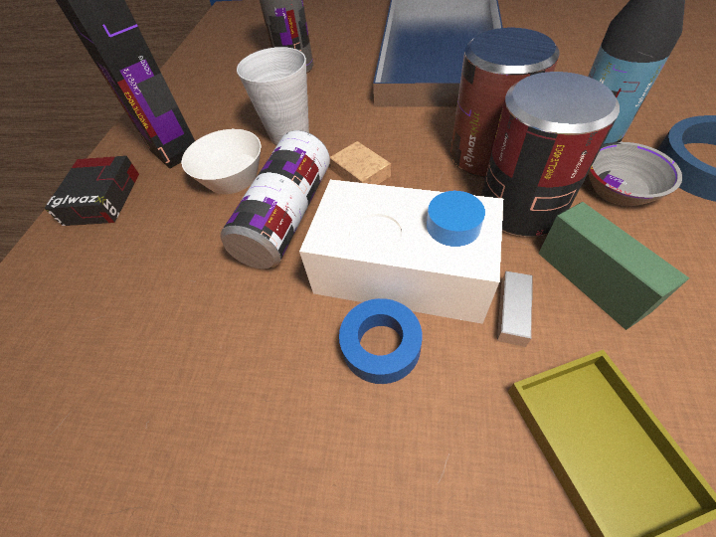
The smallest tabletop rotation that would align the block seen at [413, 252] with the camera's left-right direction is 14°.
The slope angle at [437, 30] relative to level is 0°.
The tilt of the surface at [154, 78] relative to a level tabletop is 90°.
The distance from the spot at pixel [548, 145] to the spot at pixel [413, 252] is 11.5 cm.
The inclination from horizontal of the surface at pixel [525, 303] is 0°.
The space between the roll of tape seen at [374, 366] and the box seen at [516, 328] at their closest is 5.5 cm.
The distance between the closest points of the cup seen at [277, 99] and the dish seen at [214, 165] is 2.0 cm.
